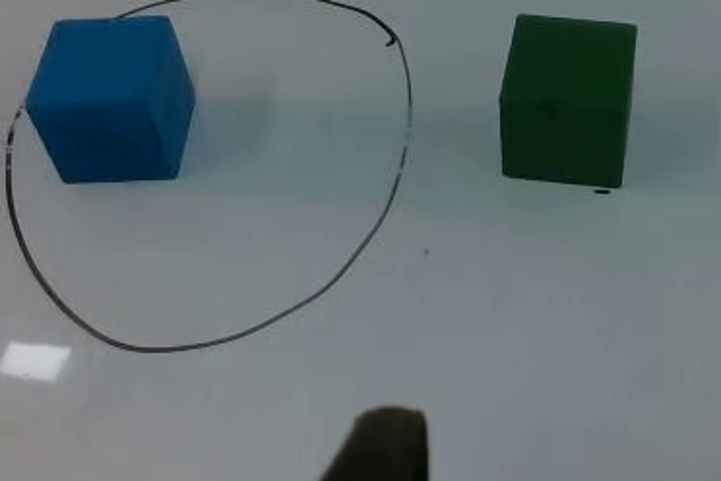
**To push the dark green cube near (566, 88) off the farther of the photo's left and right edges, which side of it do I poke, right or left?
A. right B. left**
A

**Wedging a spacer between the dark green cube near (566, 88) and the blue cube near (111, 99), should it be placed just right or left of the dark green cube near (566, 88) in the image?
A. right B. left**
B

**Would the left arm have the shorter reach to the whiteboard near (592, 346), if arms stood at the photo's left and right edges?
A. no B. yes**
A

